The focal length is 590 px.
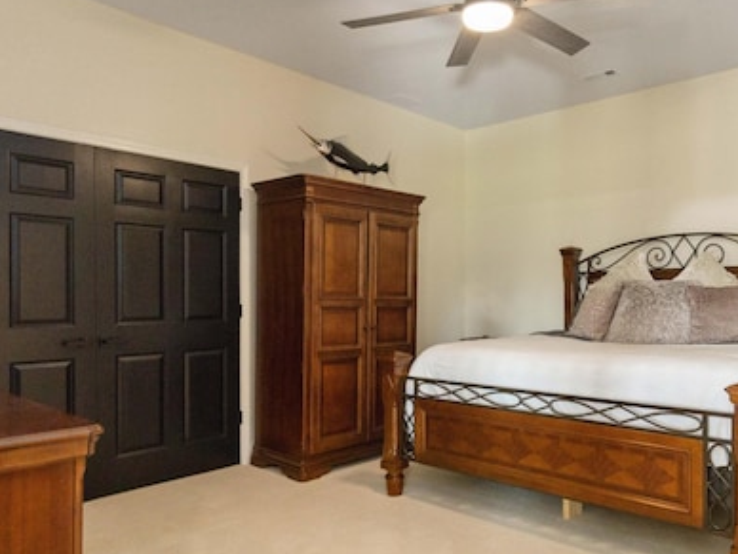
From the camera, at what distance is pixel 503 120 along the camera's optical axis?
219 inches

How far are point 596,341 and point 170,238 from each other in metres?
2.80

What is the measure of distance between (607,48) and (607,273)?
160 cm

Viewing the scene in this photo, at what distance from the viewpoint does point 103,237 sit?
3.70m

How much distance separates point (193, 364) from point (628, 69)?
12.1 ft

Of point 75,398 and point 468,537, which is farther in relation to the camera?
point 75,398

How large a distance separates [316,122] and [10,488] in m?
3.94

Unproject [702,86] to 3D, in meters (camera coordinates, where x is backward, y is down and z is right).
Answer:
(-4.24, -1.44, 2.52)

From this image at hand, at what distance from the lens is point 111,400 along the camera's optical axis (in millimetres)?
3686

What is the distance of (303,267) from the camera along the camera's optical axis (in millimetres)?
3875

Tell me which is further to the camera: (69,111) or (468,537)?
(69,111)

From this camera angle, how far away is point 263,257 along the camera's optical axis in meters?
4.24

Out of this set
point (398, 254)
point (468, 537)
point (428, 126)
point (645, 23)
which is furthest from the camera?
point (428, 126)

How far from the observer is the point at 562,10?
11.3 feet

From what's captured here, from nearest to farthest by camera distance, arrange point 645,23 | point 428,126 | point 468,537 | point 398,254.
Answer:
point 468,537, point 645,23, point 398,254, point 428,126

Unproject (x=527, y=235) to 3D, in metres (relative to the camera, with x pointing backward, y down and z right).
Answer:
(-5.35, -0.39, 1.49)

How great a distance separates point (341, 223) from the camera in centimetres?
406

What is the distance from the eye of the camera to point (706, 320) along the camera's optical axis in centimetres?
339

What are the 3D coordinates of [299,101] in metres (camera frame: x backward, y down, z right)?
(-4.64, -1.30, -0.49)

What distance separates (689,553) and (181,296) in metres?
3.26

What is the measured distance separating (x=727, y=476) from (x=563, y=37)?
2243mm

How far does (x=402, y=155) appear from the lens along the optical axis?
17.5 ft

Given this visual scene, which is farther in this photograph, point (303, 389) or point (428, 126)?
point (428, 126)
